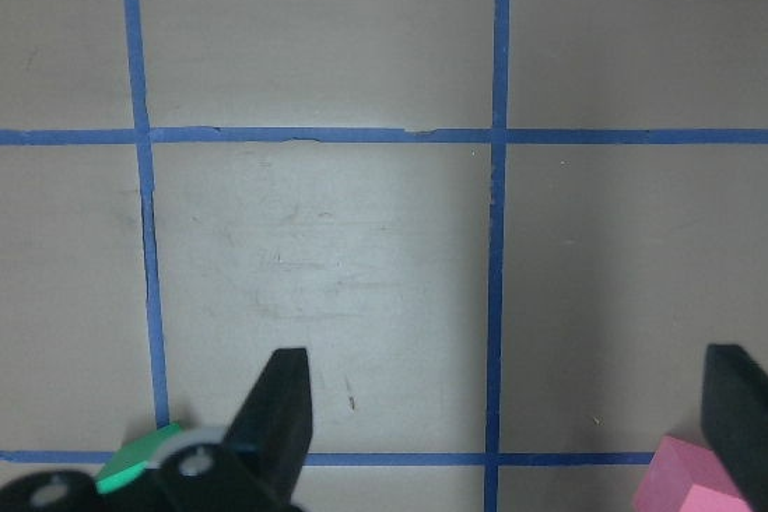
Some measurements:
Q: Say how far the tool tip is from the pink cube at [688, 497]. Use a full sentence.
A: The straight-line distance between the gripper tips and the pink cube at [688, 497] is 335 millimetres.
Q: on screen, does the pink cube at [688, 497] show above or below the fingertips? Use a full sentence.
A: In the picture, the pink cube at [688, 497] is below the fingertips.
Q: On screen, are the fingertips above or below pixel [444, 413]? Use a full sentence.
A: In the photo, the fingertips are above pixel [444, 413].
